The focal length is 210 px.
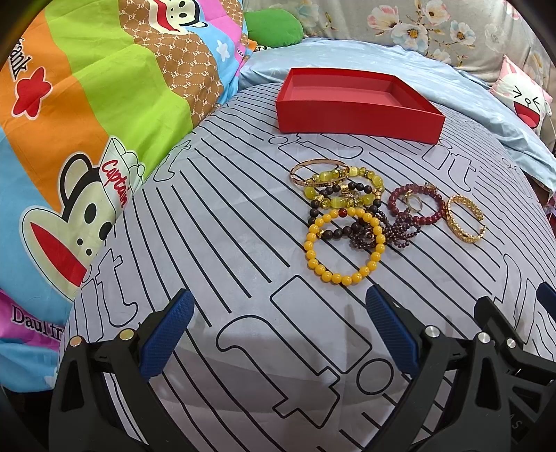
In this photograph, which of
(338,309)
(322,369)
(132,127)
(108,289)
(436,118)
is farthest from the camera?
(132,127)

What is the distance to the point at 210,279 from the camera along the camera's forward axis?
16.0 centimetres

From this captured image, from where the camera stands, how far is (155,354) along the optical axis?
0.065 metres

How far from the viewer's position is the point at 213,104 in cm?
38.0

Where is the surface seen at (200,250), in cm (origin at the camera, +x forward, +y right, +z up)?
(17.7, -6.7, -2.1)

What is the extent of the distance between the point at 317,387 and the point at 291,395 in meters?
0.017

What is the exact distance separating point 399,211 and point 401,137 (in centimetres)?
14.5

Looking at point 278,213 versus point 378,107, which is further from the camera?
point 378,107

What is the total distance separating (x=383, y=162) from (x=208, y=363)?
26.1 centimetres

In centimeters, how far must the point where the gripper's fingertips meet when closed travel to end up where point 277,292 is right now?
2.2

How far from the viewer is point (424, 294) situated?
12.9cm

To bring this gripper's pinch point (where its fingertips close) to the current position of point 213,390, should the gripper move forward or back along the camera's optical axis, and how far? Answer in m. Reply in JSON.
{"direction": "back", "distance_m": 0.024}

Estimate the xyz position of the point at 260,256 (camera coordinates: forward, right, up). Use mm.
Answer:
(168, -13, -24)

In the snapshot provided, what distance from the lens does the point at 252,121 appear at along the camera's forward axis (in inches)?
12.24

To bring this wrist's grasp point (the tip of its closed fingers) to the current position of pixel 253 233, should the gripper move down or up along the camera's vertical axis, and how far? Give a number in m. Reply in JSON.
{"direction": "up", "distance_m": 0.028}

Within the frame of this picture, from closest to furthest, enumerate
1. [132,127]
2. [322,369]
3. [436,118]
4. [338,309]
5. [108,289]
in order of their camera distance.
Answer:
[322,369], [338,309], [108,289], [436,118], [132,127]

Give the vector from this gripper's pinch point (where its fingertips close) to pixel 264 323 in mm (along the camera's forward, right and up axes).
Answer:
(5, -8, -31)

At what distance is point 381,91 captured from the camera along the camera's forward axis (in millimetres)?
375

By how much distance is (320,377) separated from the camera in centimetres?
10.7

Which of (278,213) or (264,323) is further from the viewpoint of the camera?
(278,213)

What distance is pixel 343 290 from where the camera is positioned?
143 mm

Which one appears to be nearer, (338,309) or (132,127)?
(338,309)

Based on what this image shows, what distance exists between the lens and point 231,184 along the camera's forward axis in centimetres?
22.2

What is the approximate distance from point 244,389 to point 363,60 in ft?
2.652

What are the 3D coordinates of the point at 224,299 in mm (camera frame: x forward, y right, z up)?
(149, -39, -54)

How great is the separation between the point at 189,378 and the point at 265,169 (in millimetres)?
212

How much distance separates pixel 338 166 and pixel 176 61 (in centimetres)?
36.2
